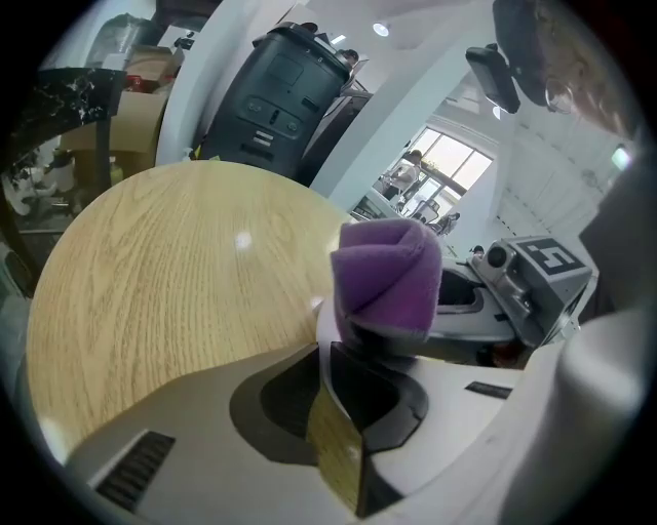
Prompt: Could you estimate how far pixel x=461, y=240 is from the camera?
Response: 346.1 cm.

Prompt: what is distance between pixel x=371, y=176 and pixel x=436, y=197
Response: 483.6 cm.

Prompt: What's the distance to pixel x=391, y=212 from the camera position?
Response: 70.1 cm.

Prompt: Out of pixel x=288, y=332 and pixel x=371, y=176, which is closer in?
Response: Pixel x=288, y=332.

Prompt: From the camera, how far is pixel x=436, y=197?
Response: 406.6 cm.

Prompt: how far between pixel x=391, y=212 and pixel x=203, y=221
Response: 74.0 cm.

